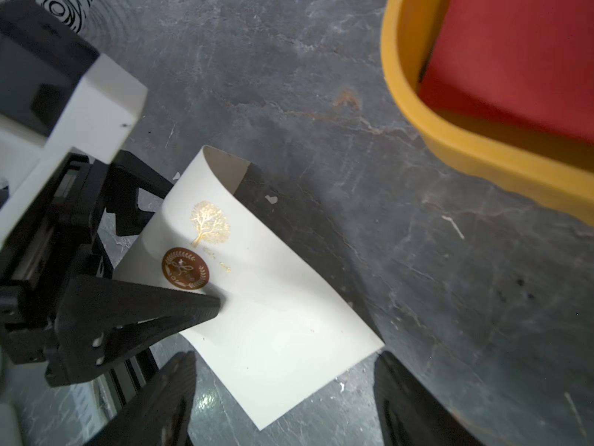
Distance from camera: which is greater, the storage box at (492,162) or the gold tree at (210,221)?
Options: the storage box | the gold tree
the gold tree
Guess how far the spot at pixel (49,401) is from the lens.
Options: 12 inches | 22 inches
12 inches
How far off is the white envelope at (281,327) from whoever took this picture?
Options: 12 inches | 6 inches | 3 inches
6 inches
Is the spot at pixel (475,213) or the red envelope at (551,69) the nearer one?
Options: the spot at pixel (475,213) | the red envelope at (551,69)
the red envelope at (551,69)
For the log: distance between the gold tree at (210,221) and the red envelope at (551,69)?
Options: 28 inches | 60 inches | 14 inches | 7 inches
7 inches
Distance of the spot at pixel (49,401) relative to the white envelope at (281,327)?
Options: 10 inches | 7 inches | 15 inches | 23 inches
15 inches
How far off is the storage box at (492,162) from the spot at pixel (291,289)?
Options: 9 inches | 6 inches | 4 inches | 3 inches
4 inches
